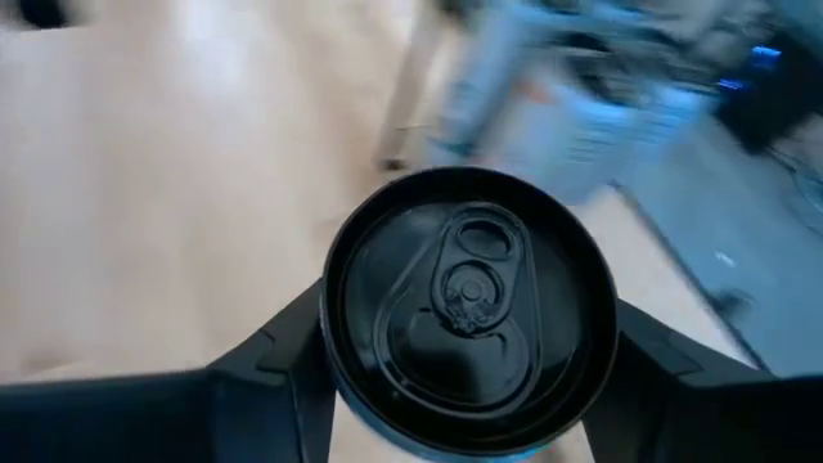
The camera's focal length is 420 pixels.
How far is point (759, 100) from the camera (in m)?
2.026
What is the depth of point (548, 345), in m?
0.083
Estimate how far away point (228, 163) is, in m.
0.354
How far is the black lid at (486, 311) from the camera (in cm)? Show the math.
Physical span ≈ 5.5 cm
Endpoints: (333, 311), (612, 311)
Span in the image = 612 - 333 = 279 px
Depth = focal length * physical span / span in the image = 420 * 5.5 / 279 = 8.3 cm
